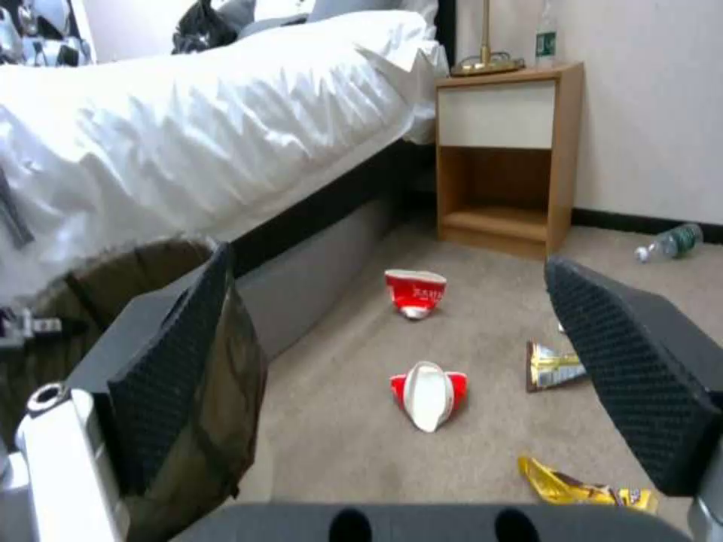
Is the spot at pixel (475, 60) farther from the camera than the spot at pixel (554, 232), or is it the other way around? Answer in JSON.
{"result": "spot at pixel (475, 60)"}

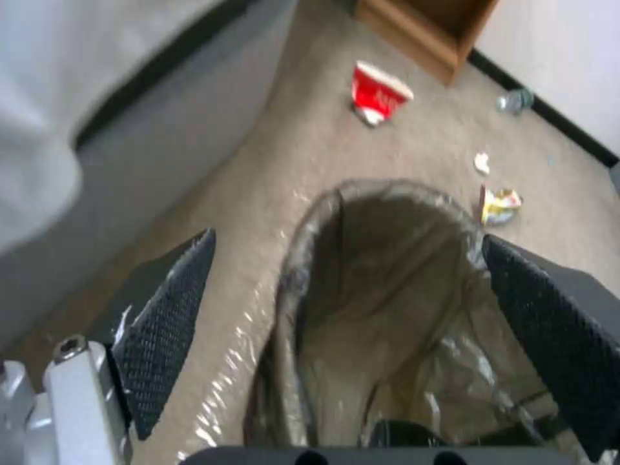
Is the spot at pixel (287, 145) farther from the camera than the trash can seen at (388, 290), or is it the other way around? Answer in JSON.
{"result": "spot at pixel (287, 145)"}

